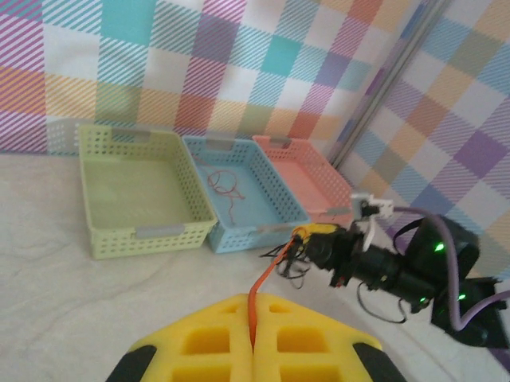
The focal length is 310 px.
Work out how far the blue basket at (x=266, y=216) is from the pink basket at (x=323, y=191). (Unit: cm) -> 24.4 cm.
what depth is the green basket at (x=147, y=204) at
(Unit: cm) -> 63.5 cm.
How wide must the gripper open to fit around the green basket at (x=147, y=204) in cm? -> 22.3 cm.
